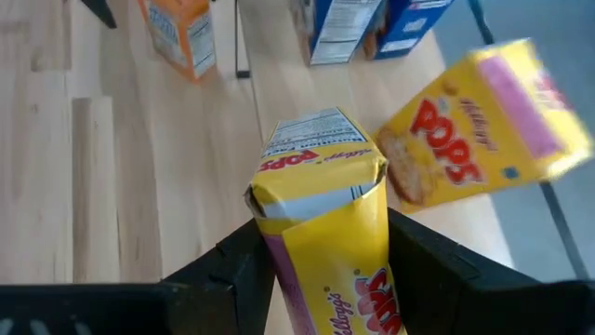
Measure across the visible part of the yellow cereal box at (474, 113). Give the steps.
Real span ≈ 7.1 cm
Endpoints: (457, 64), (500, 188)
Span in the image = sqrt((500 - 457)^2 + (188 - 64)^2) = 131 px
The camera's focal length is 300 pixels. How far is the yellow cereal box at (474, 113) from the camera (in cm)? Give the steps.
Depth = focal length * real span / span in the image = 300 * 7.1 / 131 = 16.3 cm
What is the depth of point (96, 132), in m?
0.361
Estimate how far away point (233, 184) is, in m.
0.377
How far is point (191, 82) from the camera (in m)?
0.404
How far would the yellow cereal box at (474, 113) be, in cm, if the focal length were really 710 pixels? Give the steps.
Depth = focal length * real span / span in the image = 710 * 7.1 / 131 = 38.5 cm
